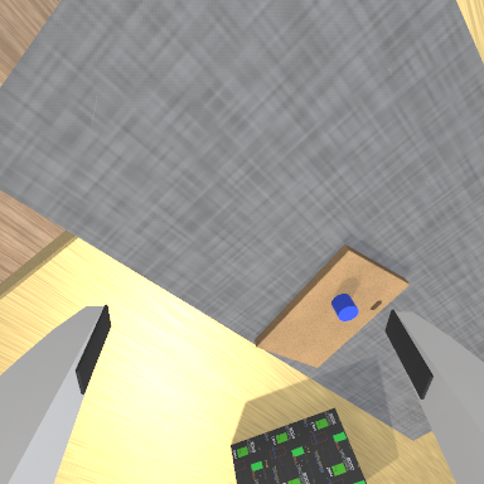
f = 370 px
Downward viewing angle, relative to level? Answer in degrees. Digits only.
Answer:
53
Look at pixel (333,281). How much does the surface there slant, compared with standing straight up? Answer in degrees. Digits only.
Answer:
90
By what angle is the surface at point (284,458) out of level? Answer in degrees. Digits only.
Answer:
90
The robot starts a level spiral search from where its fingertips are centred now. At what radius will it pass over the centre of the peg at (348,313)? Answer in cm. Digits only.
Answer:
18
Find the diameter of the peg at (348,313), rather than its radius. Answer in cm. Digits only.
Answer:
2
